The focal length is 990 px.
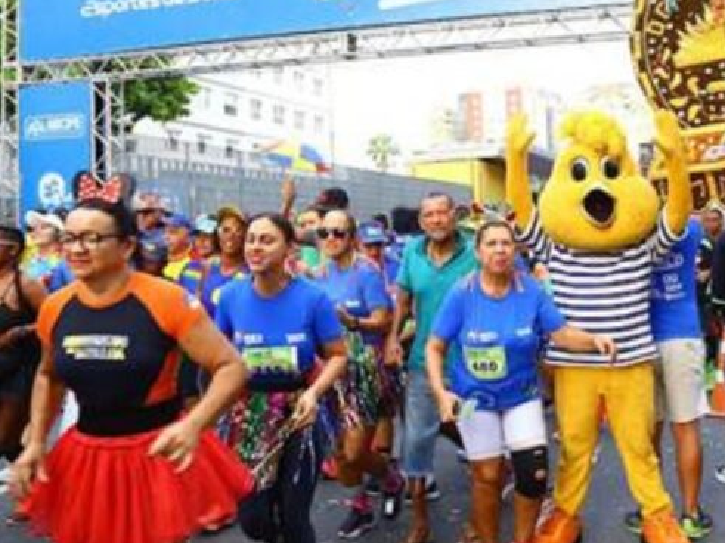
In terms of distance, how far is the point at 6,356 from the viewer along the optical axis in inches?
206

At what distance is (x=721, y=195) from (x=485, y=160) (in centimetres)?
2537

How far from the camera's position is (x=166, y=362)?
3026mm

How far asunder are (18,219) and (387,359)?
10.5 meters

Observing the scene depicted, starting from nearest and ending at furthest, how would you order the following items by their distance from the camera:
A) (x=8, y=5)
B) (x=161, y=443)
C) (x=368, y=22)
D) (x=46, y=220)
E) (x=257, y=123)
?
(x=161, y=443), (x=46, y=220), (x=368, y=22), (x=8, y=5), (x=257, y=123)

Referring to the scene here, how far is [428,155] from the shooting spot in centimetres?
3328

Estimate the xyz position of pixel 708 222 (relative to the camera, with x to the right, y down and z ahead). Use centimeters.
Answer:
(280, -40, 791)

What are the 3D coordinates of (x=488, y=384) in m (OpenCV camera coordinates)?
(0.54, 0.49, 4.24)

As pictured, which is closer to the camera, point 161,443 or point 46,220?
point 161,443

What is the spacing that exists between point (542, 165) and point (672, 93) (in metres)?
26.8

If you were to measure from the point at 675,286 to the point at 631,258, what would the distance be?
41 centimetres

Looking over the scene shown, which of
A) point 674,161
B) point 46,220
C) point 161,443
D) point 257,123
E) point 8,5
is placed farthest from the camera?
point 257,123

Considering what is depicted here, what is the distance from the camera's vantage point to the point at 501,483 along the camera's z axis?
170 inches

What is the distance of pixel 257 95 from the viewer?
54865 millimetres

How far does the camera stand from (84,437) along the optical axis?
120 inches

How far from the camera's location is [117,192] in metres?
5.04

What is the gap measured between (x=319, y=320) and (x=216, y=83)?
158 ft

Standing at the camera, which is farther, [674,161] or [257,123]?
[257,123]

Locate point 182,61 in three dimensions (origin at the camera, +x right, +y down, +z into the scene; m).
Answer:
(-2.58, -3.02, 14.46)

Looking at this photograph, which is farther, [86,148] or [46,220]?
[86,148]

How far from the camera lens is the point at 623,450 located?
176 inches

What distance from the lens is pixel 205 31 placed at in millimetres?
13449

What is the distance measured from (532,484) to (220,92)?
48775mm
